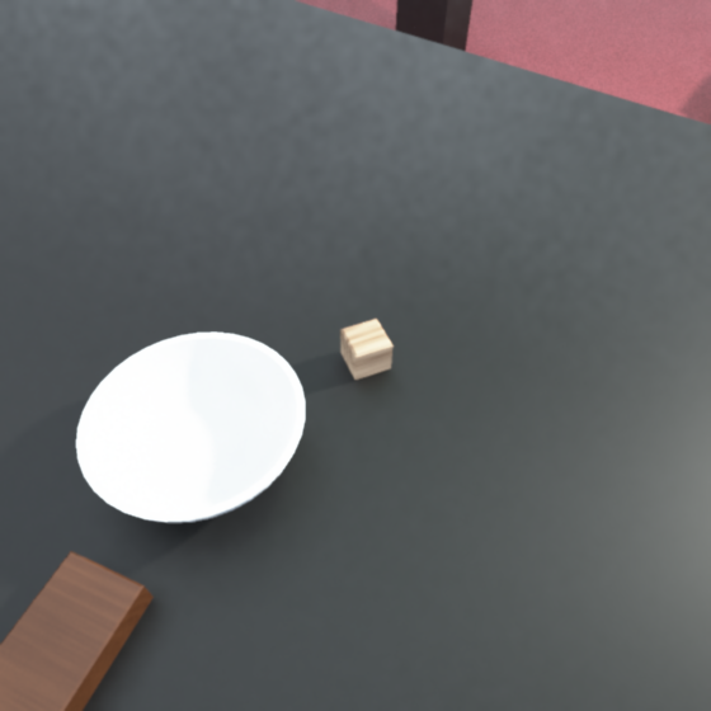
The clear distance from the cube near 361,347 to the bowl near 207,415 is 0.032 m.
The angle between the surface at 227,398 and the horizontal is 25 degrees.
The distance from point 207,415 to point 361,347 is 0.076 m.
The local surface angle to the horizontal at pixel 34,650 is 0 degrees.
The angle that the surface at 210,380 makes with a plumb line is 46 degrees.
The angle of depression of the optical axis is 50 degrees.
